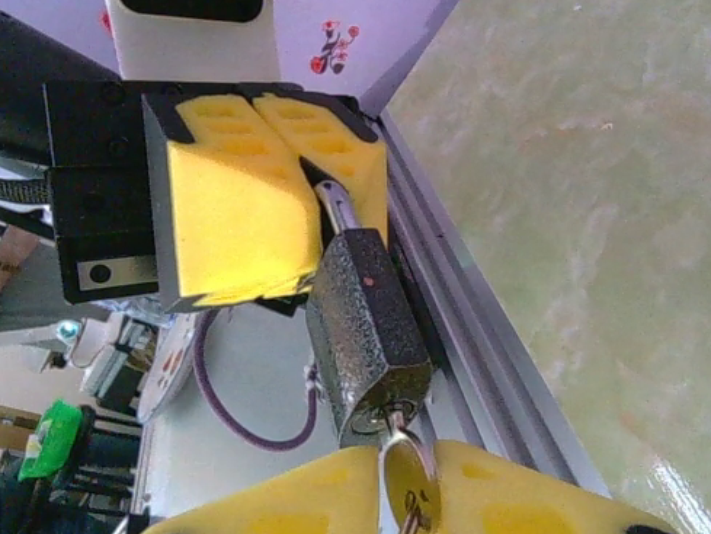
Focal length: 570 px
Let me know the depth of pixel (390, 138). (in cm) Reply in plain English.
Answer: About 57.6 centimetres.
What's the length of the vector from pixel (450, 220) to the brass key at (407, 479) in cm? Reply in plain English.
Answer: They're about 34.6 centimetres apart.
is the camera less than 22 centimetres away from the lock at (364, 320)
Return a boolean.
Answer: True
